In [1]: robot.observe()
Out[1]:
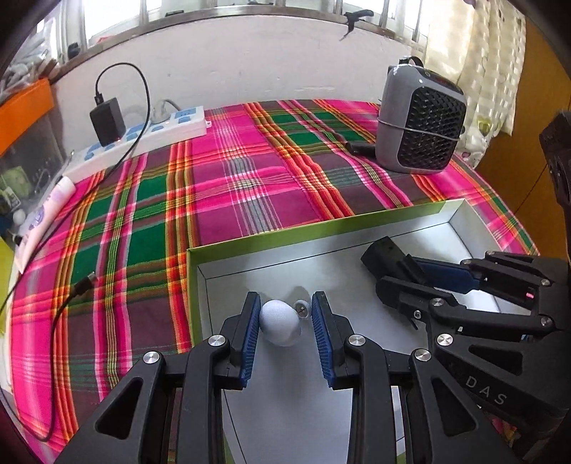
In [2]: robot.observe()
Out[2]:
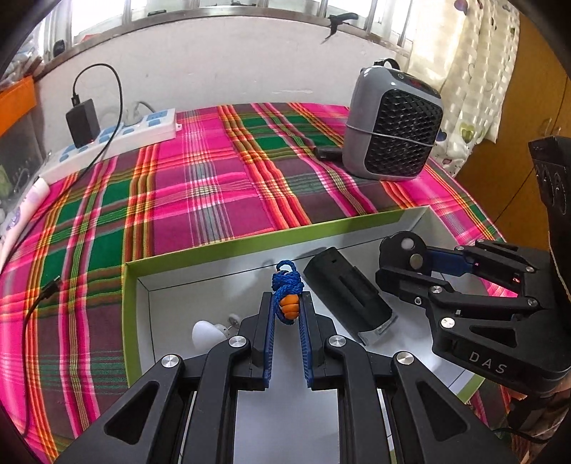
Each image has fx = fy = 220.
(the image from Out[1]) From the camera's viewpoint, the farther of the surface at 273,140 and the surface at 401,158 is the surface at 273,140.
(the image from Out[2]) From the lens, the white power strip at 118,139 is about 21.3 centimetres away.
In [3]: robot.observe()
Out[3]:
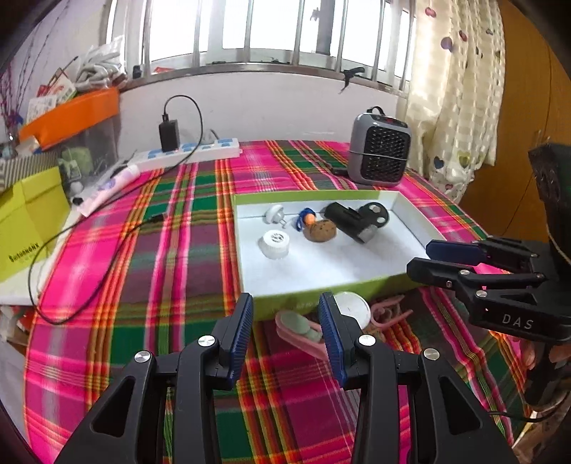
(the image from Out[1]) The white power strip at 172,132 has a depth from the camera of 24.5 centimetres.
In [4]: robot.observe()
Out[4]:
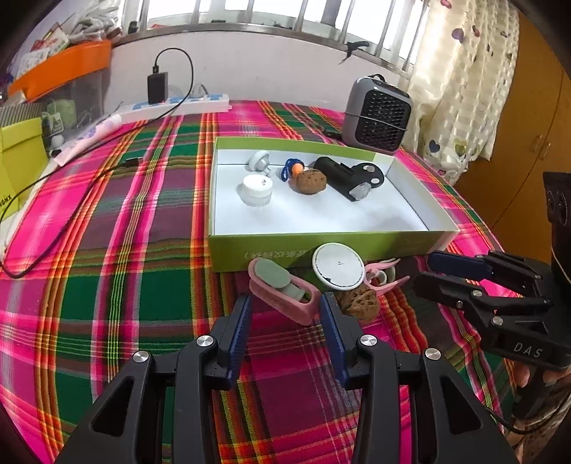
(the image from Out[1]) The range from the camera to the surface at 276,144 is 25.3 centimetres.
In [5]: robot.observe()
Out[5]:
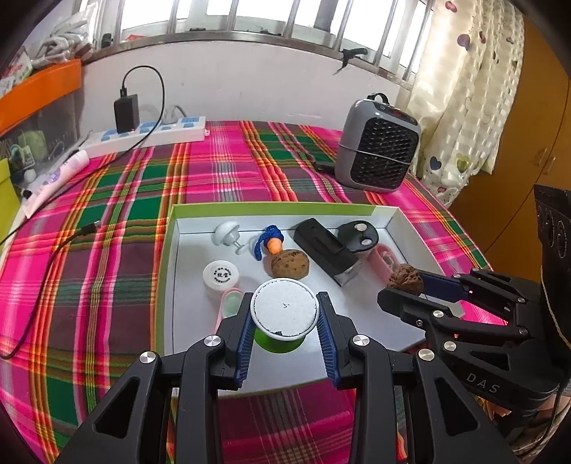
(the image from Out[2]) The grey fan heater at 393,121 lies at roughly 17.3 centimetres from the camera.
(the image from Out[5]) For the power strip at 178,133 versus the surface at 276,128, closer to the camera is the power strip at 178,133.
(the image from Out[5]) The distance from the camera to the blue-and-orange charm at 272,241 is 18.1 centimetres.
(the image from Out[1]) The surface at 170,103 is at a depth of 28.9 centimetres.
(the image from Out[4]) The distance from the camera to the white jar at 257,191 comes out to 18.0 centimetres.
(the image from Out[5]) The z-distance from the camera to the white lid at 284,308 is 10.4 centimetres.
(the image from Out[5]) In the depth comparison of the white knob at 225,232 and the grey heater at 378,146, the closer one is the white knob.
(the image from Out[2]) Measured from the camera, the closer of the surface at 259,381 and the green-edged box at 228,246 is the surface at 259,381.
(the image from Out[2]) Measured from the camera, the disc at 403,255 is 13.9 centimetres away.
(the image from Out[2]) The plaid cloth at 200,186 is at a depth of 19.7 centimetres.
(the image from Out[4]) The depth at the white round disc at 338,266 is 12.9 centimetres.
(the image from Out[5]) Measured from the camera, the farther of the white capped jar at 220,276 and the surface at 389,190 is the surface at 389,190.
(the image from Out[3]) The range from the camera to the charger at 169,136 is 37.7 centimetres.
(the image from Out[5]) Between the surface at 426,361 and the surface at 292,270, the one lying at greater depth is the surface at 292,270.
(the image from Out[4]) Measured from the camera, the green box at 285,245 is 13.4 centimetres away.
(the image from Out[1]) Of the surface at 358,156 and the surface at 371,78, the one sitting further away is the surface at 371,78.
